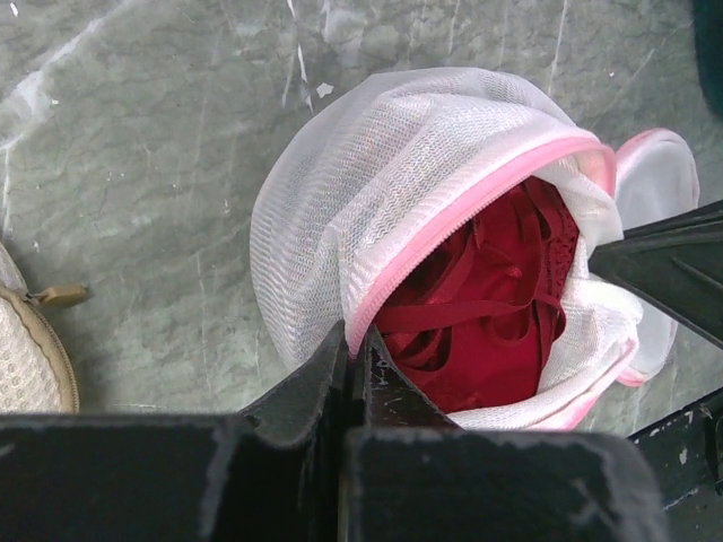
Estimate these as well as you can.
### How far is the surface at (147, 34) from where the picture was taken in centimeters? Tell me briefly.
20.8 cm, roughly.

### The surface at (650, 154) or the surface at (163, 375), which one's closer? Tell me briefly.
The surface at (163, 375), by the look of it.

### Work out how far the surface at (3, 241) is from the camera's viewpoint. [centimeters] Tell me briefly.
Maybe 19.3 cm.

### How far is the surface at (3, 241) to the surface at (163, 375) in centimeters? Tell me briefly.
Close to 8.1 cm.

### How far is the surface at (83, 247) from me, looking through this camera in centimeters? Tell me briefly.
20.3 cm, roughly.

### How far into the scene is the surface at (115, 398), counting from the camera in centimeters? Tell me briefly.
Maybe 21.1 cm.

